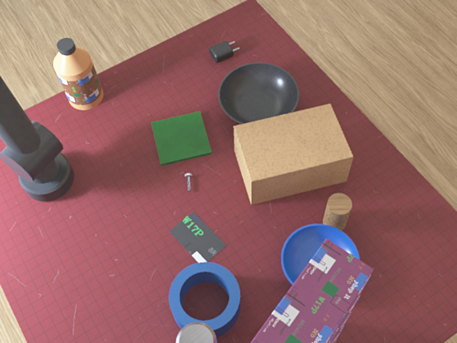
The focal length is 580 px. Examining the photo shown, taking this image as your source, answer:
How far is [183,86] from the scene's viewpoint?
113.2cm

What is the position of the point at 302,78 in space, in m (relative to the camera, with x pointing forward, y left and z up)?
(1.132, -0.145, 0.183)

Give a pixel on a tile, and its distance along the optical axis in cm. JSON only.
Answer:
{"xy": [181, 138], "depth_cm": 106.1}

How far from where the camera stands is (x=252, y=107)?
3.594 ft

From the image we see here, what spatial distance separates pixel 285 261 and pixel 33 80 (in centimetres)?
133.7

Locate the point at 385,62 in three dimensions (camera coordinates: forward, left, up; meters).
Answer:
(1.926, -0.525, 0.363)

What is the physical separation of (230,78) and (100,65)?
0.987 meters

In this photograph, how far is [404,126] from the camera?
1797 millimetres

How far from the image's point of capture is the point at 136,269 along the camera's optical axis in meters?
0.946

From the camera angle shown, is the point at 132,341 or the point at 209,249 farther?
the point at 209,249

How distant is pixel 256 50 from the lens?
1171mm

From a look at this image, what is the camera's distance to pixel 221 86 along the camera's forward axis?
1.078 m

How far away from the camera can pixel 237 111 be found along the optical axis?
1.091 m

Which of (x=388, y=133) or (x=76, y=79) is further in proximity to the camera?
(x=388, y=133)

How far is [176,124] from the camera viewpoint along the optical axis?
1.077 meters

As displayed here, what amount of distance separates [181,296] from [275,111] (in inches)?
15.72

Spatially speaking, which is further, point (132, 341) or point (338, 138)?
point (338, 138)

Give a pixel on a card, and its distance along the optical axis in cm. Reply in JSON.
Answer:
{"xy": [197, 238], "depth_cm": 96.9}

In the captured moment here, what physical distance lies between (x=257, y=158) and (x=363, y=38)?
1.197 m
